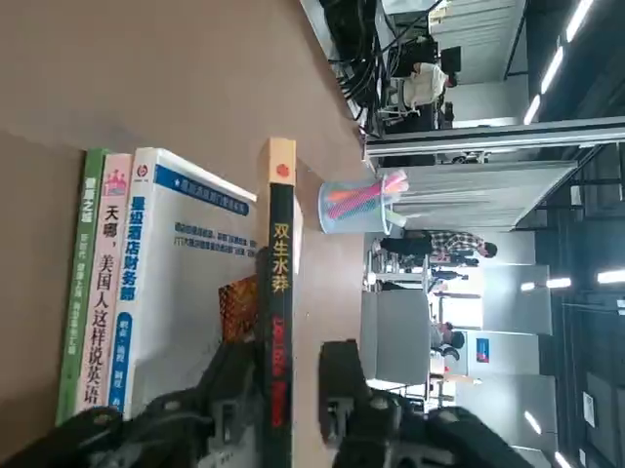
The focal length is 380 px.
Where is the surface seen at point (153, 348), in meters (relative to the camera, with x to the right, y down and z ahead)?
(-0.077, 0.053, 0.179)

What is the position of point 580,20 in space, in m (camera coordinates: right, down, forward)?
(2.820, -2.316, 3.993)

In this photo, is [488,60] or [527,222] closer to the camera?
[488,60]

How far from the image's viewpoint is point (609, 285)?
453.5cm

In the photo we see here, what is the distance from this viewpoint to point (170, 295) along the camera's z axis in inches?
7.47

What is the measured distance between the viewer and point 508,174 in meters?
4.394

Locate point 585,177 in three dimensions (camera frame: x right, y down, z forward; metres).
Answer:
(3.531, -0.788, 4.896)

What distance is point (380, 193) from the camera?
1.725 ft

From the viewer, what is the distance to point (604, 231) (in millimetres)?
4618

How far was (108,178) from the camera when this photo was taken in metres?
0.187

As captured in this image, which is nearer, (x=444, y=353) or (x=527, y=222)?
(x=444, y=353)

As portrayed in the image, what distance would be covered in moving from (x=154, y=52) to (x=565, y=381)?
6.803m

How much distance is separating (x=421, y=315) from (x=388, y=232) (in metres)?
1.305

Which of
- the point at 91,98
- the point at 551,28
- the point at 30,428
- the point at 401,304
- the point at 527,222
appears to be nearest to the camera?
the point at 30,428

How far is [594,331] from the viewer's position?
16.178 ft

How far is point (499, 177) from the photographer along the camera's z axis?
14.750 ft

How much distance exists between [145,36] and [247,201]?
0.120 metres

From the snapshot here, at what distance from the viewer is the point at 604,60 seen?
4.024 metres

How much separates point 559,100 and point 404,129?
6.509ft

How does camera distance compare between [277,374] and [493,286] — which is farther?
[493,286]

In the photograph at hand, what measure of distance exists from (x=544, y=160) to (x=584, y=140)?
424.9 centimetres

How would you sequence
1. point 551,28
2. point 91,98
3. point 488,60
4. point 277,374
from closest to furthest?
1. point 277,374
2. point 91,98
3. point 551,28
4. point 488,60

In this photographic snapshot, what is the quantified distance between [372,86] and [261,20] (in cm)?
42.2
